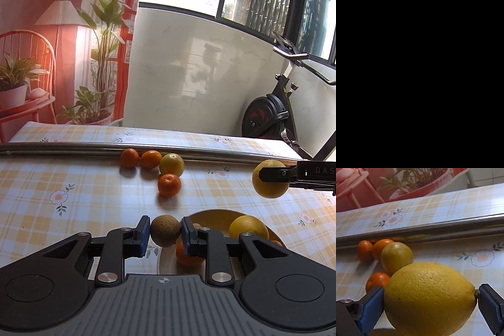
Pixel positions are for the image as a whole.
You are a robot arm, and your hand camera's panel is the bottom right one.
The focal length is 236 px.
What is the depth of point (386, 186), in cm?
105.9
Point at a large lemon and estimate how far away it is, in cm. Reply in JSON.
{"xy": [430, 299], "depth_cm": 12.0}
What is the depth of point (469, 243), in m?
0.336
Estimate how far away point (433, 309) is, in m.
0.120
